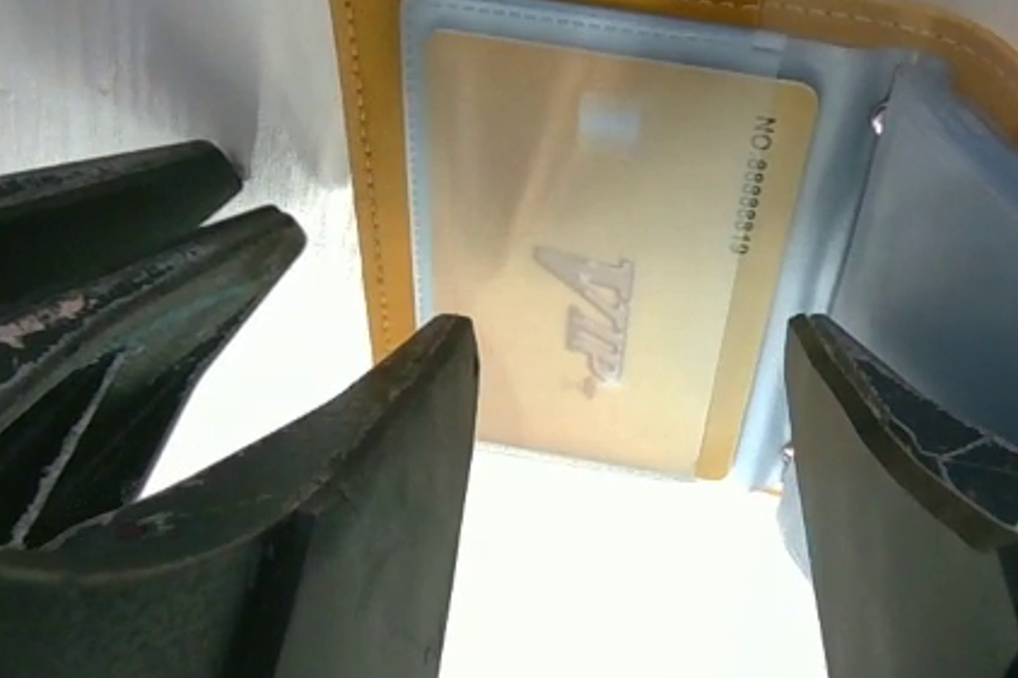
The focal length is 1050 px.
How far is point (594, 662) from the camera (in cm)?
25.6
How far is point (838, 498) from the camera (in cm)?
11.1
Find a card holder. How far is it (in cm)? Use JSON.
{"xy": [577, 85], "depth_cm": 14.4}
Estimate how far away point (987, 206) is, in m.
0.118
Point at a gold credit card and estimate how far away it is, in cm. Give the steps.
Pixel: (611, 165)
Edge pixels: (423, 229), (776, 284)
Size in pixels = √((776 - 423)² + (284 - 229)²) = 357 px
Physical size ≈ 5.6 cm
Depth = focal length · physical size / size in pixels = 1050 · 5.6 / 357 = 16.5 cm
